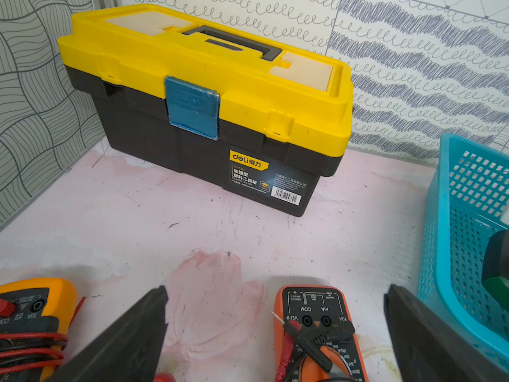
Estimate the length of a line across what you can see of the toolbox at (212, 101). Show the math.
Physical size ≈ 34.4 cm
Endpoints: (59, 48), (345, 148)
Size in pixels = √((345 - 59)² + (148 - 48)²) = 303 px
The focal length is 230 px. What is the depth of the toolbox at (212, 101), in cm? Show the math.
Distance from the camera = focal length × physical size / size in pixels = 230 × 34.4 / 303 = 26.1 cm
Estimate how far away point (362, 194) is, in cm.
41.8
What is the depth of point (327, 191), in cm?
40.5
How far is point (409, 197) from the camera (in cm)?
43.6
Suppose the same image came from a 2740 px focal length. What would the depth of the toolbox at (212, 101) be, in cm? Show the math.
Distance from the camera = focal length × physical size / size in pixels = 2740 × 34.4 / 303 = 311.1 cm
